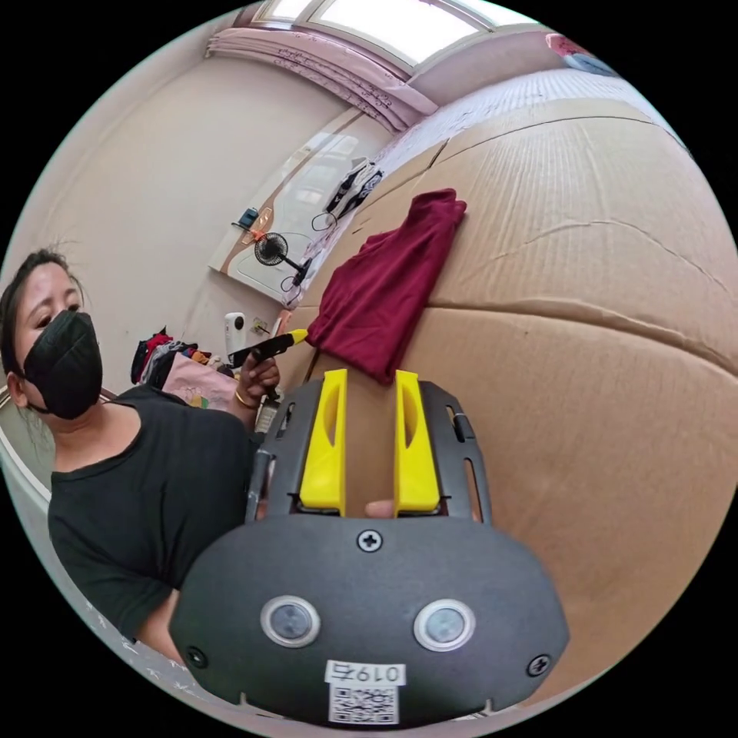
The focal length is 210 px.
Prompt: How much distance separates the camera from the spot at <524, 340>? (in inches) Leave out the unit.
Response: 6.4

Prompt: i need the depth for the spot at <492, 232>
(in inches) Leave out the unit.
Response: 9.0

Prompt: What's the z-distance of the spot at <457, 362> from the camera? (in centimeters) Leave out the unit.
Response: 21.5

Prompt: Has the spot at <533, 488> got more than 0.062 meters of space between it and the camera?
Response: yep

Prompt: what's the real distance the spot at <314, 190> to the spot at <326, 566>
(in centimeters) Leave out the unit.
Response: 229.3

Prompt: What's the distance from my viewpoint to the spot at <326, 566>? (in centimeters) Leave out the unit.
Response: 4.0

